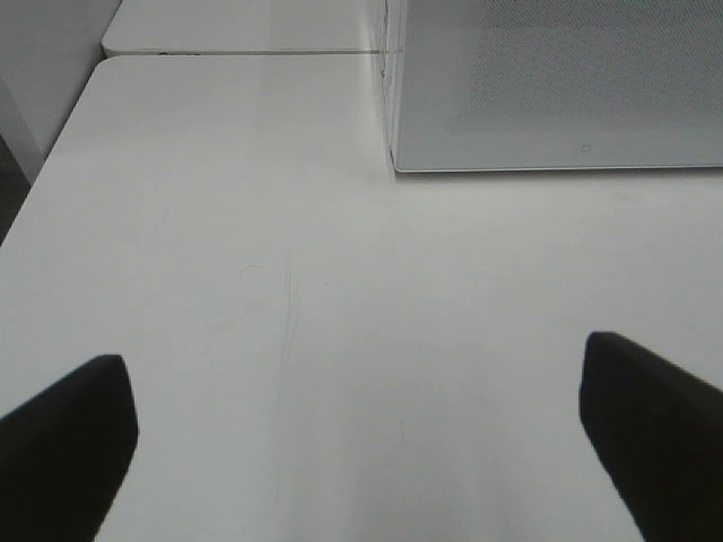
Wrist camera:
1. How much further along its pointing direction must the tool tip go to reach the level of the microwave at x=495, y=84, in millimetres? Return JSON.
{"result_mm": 376}
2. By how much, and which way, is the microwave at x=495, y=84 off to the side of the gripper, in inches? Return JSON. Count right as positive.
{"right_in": 4.6}
